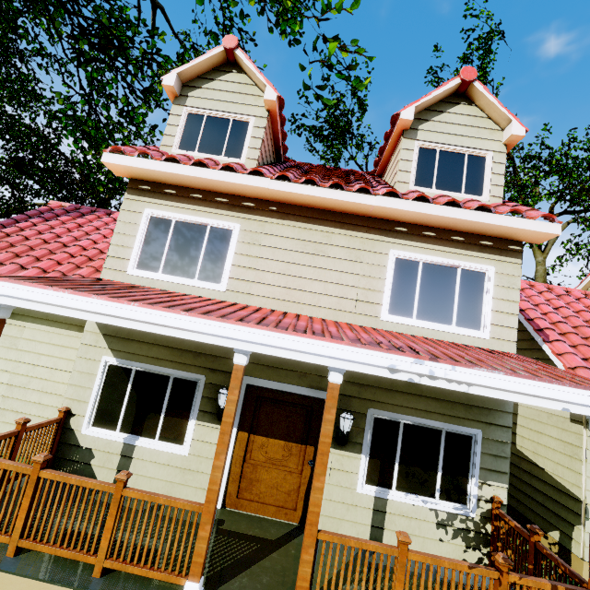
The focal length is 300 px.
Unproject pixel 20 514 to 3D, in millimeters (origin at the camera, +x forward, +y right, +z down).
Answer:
(3463, -3219, 2581)

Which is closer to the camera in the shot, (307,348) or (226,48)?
(307,348)

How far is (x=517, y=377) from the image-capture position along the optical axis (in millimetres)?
3381

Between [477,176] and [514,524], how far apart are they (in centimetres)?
611

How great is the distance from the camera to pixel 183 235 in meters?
5.98

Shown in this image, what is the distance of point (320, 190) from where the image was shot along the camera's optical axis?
5492mm

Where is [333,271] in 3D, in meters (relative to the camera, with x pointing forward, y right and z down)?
(5.73, 0.74, -0.46)

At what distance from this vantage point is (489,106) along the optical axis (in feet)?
19.8

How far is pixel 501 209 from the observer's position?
17.7 ft

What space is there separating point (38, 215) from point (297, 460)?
10.7 meters

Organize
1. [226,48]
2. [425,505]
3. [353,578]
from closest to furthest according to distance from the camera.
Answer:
1. [353,578]
2. [425,505]
3. [226,48]

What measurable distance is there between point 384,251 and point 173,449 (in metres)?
5.34

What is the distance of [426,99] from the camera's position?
19.6ft

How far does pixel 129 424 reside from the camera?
539 cm

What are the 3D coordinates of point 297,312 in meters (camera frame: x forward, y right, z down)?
(5.59, 0.04, 0.34)

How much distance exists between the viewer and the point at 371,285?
18.5ft

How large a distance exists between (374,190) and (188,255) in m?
3.91

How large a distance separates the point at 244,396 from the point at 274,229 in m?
3.26

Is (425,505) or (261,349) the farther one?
(425,505)

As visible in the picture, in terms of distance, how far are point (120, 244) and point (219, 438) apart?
4.46 metres

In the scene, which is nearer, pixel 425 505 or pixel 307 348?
pixel 307 348

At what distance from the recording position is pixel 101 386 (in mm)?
5484

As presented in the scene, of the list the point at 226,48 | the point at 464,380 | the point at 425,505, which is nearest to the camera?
the point at 464,380
